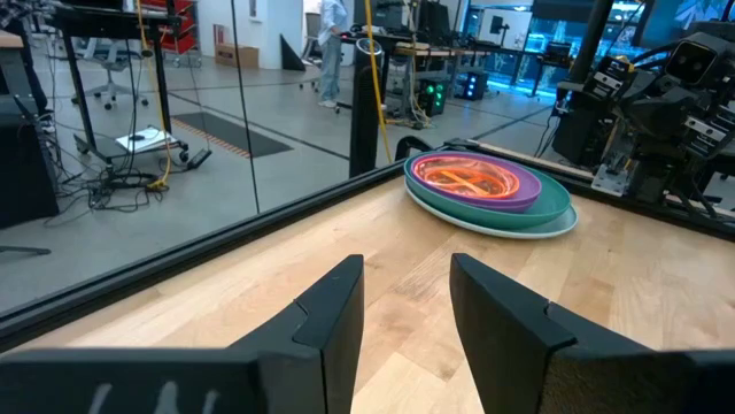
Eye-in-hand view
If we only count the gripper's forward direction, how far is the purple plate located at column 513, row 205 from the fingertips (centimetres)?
About 37.1 cm
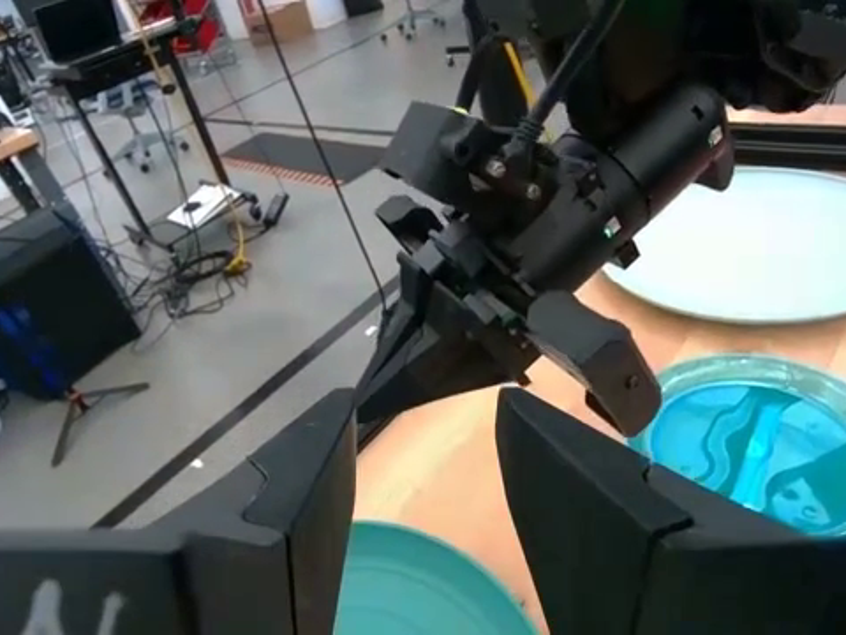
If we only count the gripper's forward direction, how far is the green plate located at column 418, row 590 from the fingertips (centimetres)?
About 17.2 cm
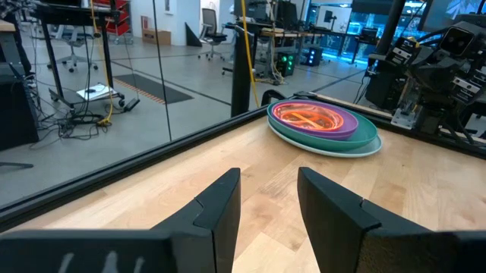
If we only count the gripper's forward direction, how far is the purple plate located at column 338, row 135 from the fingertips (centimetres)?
About 37.0 cm
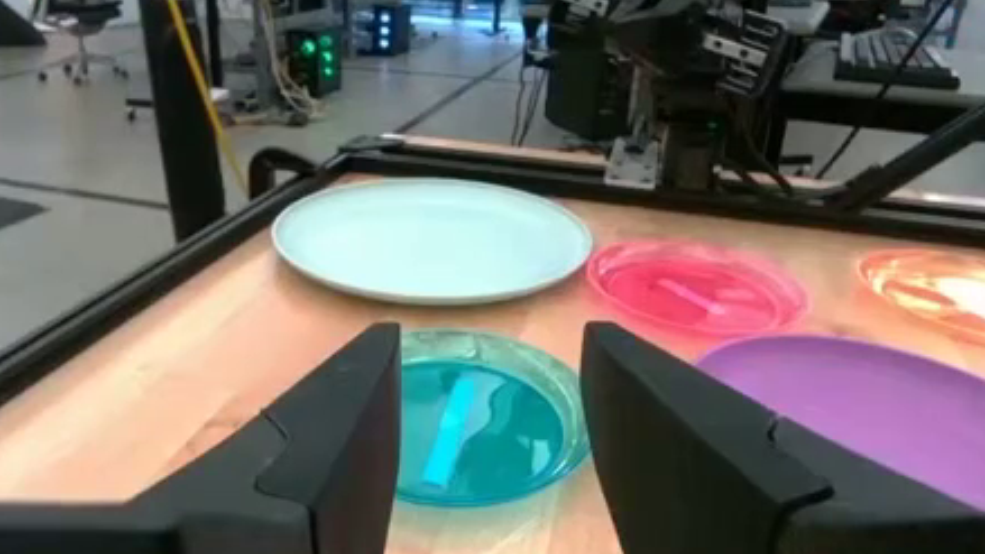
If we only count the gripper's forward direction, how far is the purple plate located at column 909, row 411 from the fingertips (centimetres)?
About 25.7 cm
